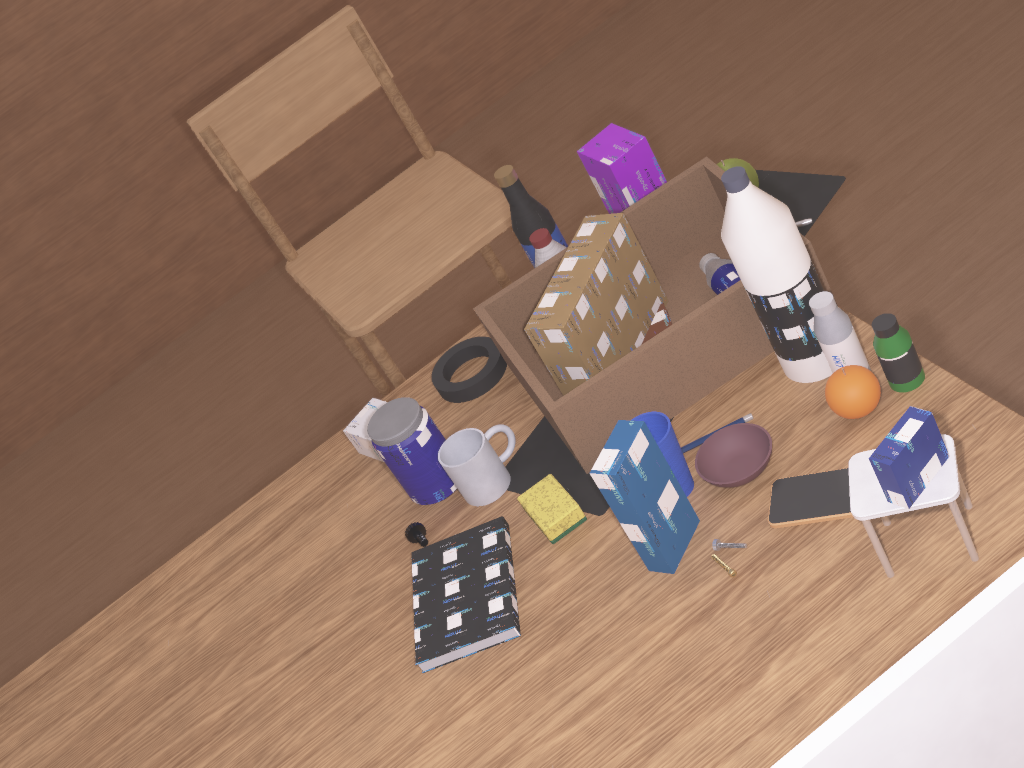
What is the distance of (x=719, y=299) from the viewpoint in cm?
203.0

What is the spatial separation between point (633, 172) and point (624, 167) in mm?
19

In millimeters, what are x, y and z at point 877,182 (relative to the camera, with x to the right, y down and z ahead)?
(810, -447, 3519)

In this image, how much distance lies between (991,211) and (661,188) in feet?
4.207

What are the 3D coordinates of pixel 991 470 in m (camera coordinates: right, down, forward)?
(0.542, 0.098, 1.795)

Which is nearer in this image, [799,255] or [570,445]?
[799,255]

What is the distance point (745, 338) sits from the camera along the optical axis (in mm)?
2072

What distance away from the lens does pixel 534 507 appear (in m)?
2.043

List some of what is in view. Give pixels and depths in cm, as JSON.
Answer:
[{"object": "sponge", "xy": [552, 508], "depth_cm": 202.7}, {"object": "box", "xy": [909, 457], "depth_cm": 163.5}]

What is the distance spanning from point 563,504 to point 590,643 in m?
0.214

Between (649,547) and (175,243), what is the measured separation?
270.0cm

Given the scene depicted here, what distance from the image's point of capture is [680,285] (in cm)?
228.5

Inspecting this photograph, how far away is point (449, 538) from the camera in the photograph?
6.861 feet

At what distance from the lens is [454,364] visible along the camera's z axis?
93.71 inches

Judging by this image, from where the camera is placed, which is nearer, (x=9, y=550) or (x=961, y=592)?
(x=961, y=592)

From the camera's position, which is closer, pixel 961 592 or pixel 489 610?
pixel 961 592

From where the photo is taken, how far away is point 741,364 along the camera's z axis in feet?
6.861

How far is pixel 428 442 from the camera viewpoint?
6.976 ft
